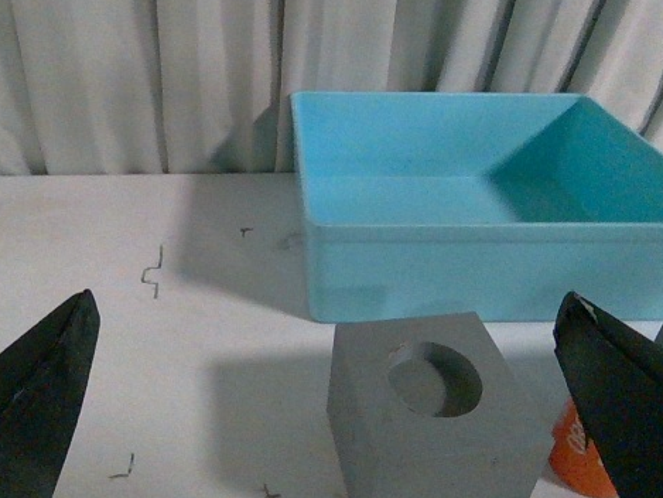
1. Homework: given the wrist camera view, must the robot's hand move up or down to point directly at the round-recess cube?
down
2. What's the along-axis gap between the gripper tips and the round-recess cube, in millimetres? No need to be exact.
102 mm
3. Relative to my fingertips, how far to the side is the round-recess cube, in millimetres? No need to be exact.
right: 72 mm
